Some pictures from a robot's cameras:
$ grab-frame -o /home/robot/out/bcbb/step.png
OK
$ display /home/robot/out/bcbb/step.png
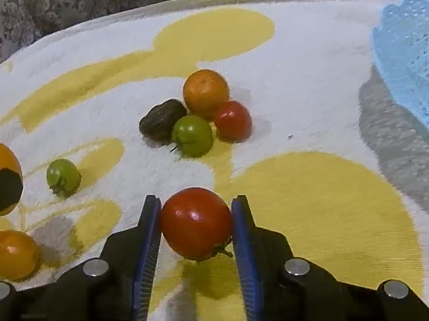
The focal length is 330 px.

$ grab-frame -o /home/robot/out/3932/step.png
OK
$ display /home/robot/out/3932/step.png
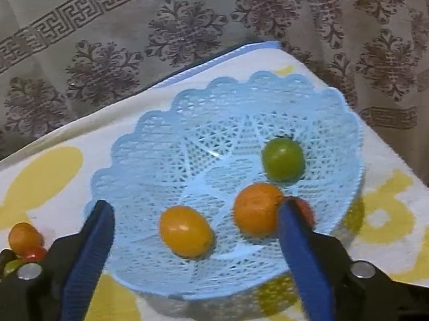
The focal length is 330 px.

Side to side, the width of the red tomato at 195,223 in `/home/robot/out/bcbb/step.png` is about 2.6 centimeters.
